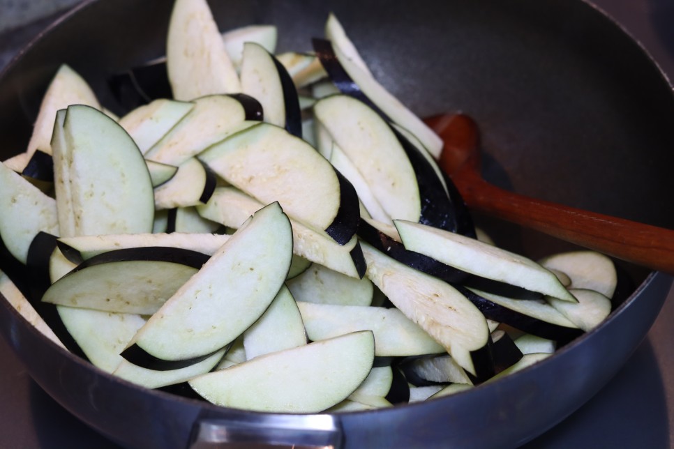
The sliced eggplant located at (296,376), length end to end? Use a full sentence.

In the real world, the longest dimension of the sliced eggplant located at (296,376) is about 69 mm.

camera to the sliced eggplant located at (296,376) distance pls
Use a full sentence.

The sliced eggplant located at (296,376) lies at roughly 384 mm from the camera.

